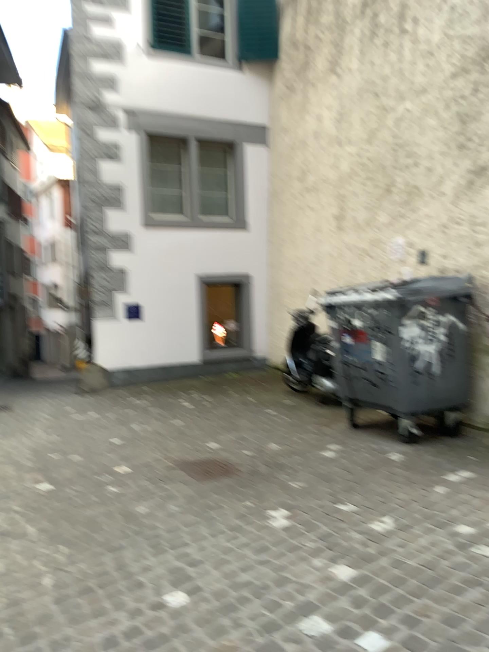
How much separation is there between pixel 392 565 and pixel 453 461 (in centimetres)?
163

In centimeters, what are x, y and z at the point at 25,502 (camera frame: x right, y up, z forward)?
(-150, -126, 372)

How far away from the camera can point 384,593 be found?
90.2 inches

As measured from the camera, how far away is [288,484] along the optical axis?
3.75 meters

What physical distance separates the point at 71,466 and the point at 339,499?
2.22 metres

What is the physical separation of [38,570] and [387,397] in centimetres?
291

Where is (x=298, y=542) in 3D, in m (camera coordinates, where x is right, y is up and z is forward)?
(0.29, -1.18, 2.85)

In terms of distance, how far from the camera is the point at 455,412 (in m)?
4.33

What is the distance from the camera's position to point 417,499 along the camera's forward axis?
3.25 m

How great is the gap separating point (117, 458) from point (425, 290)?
2.90 meters

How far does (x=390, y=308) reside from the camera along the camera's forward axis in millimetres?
4379

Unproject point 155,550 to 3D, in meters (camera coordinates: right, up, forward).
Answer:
(-0.48, -1.26, 2.94)

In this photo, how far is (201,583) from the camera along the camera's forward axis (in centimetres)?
253

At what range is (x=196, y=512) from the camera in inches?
134

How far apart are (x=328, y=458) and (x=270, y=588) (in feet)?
6.31

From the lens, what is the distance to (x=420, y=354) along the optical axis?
4285 mm

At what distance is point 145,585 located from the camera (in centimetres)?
259
